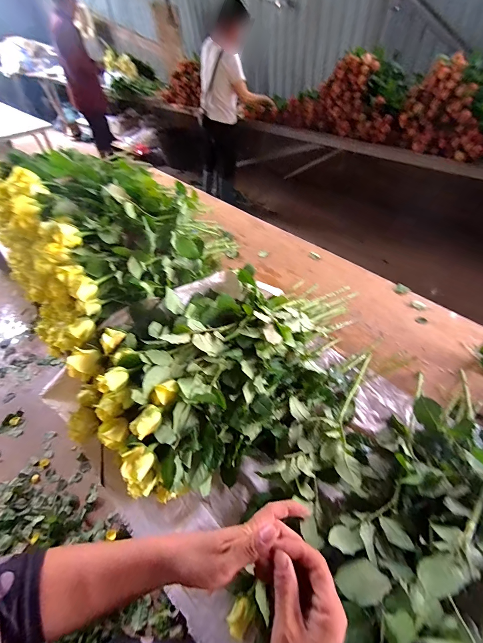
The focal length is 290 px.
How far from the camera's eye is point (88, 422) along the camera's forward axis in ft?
1.86

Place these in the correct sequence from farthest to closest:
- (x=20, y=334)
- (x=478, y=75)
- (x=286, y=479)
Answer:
1. (x=20, y=334)
2. (x=478, y=75)
3. (x=286, y=479)

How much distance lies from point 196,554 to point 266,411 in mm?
336

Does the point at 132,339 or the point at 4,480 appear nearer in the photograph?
the point at 132,339

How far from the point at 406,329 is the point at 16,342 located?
216.8 centimetres

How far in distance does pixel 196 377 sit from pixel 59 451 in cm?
126.5

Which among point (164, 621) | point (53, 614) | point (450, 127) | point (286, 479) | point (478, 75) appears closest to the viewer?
point (53, 614)

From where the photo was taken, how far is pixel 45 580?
10.43 inches

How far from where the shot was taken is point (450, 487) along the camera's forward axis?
470 millimetres

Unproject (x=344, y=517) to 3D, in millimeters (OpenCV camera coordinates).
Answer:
(169, 323, 483)

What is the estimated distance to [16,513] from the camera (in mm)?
1216

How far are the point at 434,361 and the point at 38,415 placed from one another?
1.75 metres

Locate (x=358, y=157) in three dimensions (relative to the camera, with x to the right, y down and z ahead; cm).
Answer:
(94.1, -131.9, 235.7)

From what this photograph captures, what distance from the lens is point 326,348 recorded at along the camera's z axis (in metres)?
0.79

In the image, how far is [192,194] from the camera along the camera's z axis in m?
0.91

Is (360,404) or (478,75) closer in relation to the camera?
(360,404)

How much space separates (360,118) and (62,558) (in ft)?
8.20

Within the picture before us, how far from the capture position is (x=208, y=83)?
7.055ft

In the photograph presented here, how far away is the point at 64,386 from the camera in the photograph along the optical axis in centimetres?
56.0

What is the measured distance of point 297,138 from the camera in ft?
7.79

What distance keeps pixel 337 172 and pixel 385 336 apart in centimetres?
221.2

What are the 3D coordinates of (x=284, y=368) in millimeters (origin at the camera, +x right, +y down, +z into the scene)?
(92, 100, 625)

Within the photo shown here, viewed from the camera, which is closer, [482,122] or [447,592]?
[447,592]
